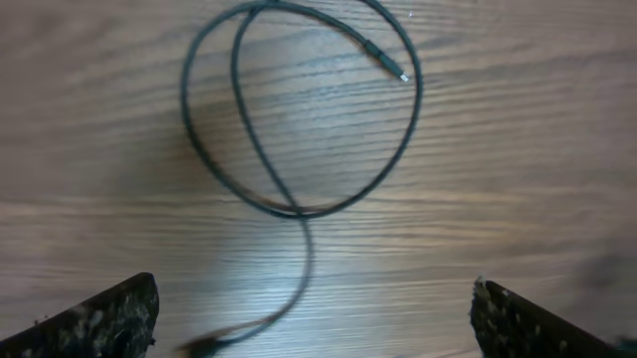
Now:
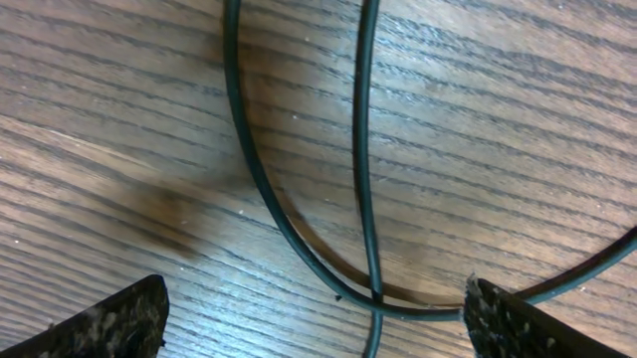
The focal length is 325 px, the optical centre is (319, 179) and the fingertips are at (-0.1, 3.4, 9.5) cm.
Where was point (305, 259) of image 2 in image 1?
[260, 210]
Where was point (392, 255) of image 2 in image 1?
[299, 193]
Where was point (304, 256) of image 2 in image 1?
[258, 207]
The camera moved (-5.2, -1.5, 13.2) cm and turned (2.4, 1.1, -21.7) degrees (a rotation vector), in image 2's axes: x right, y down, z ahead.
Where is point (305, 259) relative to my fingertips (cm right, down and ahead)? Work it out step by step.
In image 1: (260, 210)
Lens distortion: small
Without the rotation = (260, 210) rotated by (-2.4, -1.1, 21.7) degrees = (244, 198)
Disparity in x = 244 - 305 = -61 px
Pixels from centre = 244 - 319 = -75 px
Depth = (focal length × move right - pixels from centre × move ahead) / disparity = (325 × (-5.2) - (-75) × 13.2) / (-61) = (-1690 - (-990)) / (-61) = -700 / (-61) = 11.5 cm
Right of the camera = (x - centre x) × depth / focal length = (305 - 319) × 11.5 / 325 = -0.5 cm
Down from the camera = (y - centre y) × depth / focal length = (259 - 179) × 11.5 / 325 = 2.8 cm
Offset = (right, down, depth) - fingertips = (-0.5, 2.8, 11.5) - (-0.1, 3.4, 9.5) = (-0.4, -0.6, 2.0) cm
Between the fingers? no
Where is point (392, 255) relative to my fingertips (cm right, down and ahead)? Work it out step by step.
In image 1: (299, 193)
Lens distortion: small
Without the rotation = (299, 193) rotated by (-2.4, -1.1, 21.7) degrees = (286, 197)
Disparity in x = 286 - 392 = -106 px
Pixels from centre = 286 - 319 = -33 px
Depth = (focal length × move right - pixels from centre × move ahead) / disparity = (325 × (-5.2) - (-33) × 13.2) / (-106) = (-1690 - (-435.6)) / (-106) = -1254.4 / (-106) = 11.8 cm
Right of the camera = (x - centre x) × depth / focal length = (392 - 319) × 11.8 / 325 = 2.7 cm
Down from the camera = (y - centre y) × depth / focal length = (255 - 179) × 11.8 / 325 = 2.8 cm
Offset = (right, down, depth) - fingertips = (2.7, 2.8, 11.8) - (-0.1, 3.4, 9.5) = (2.8, -0.6, 2.3) cm
Between the fingers? no
